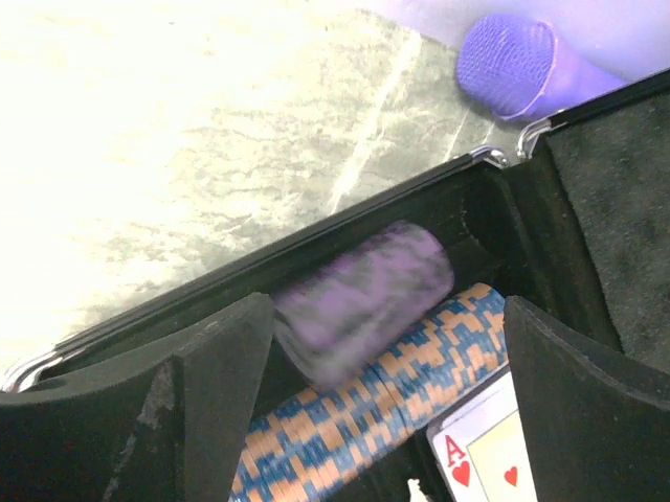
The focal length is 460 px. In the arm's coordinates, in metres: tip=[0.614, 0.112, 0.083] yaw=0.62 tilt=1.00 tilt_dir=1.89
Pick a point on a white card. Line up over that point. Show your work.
White card: at (476, 438)
Spot straight below the gripper: (368, 303)
Offset right in the image ≈ 0.065 m
Offset up in the image ≈ -0.067 m
Image right, in the arm's axes = (cos(yaw), sin(yaw)) = (cos(0.62), sin(0.62)) = (0.814, 0.581)
Image up, in the arm's axes = (-sin(yaw), cos(yaw)) = (-0.581, 0.814)
Move = offset right × image right + offset up × image up = 0.065 × (0.814, 0.581) + (-0.067) × (-0.581, 0.814) = (0.092, -0.017) m
Goal = tip + move = (0.614, 0.112) + (0.092, -0.017) = (0.706, 0.095) m
Distance to move = √(0.092² + (-0.017)²) = 0.094 m
Lined up before the move (within 0.02 m)? 0.094 ≥ 0.02, so no
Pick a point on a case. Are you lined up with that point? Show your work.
Case: at (648, 235)
Spot straight below the gripper: (368, 303)
Offset right in the image ≈ 0.129 m
Offset up in the image ≈ 0.028 m
Image right, in the arm's axes = (cos(yaw), sin(yaw)) = (cos(0.62), sin(0.62)) = (0.814, 0.581)
Image up, in the arm's axes = (-sin(yaw), cos(yaw)) = (-0.581, 0.814)
Move = offset right × image right + offset up × image up = 0.129 × (0.814, 0.581) + 0.028 × (-0.581, 0.814) = (0.089, 0.098) m
Goal = tip + move = (0.614, 0.112) + (0.089, 0.098) = (0.703, 0.210) m
Distance to move = √(0.089² + 0.098²) = 0.132 m
Lined up (within 0.02 m)? 0.132 ≥ 0.02, so no
